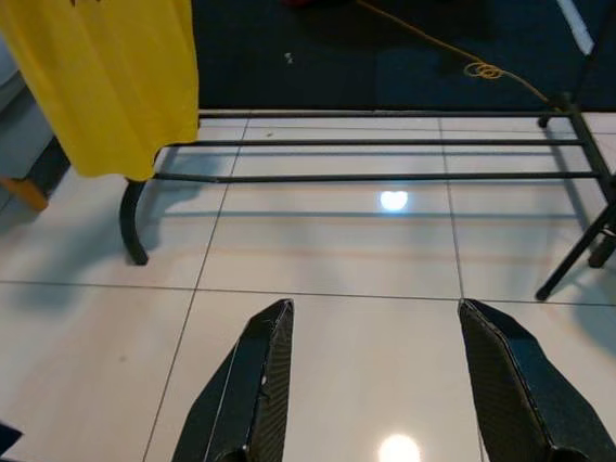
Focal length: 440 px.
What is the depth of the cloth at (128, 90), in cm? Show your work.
True span: about 28.1 cm
Edge pixels: (31, 90), (197, 90)
Span in pixels = 197 - 31 = 166 px
Depth = focal length * true span / span in pixels = 440 * 28.1 / 166 = 74.5 cm
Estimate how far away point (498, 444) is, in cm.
8.3
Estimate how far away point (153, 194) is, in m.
1.056
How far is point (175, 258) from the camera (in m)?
0.933
